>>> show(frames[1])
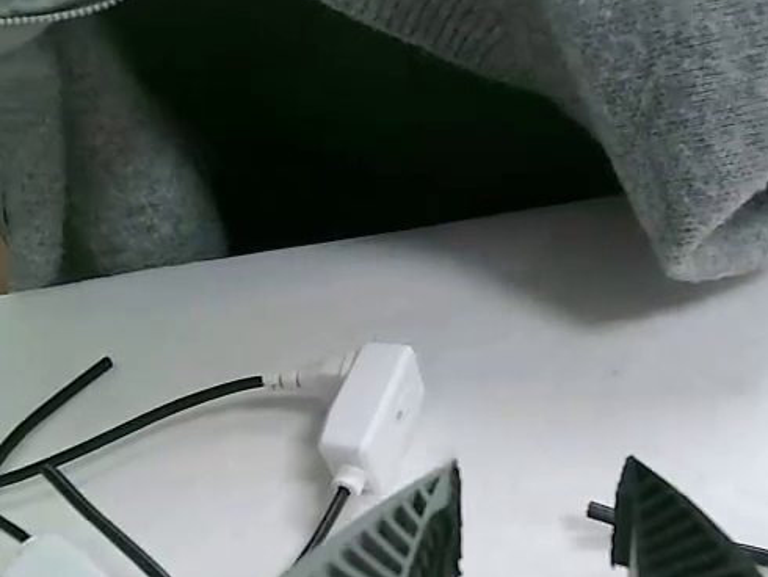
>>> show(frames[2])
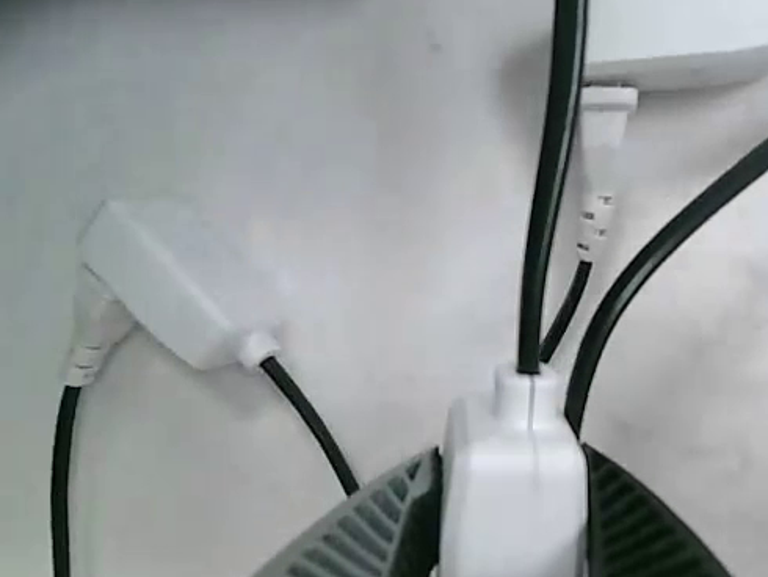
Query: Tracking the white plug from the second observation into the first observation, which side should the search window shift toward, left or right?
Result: right
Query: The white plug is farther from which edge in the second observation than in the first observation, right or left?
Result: right
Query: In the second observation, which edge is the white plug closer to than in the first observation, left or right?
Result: left
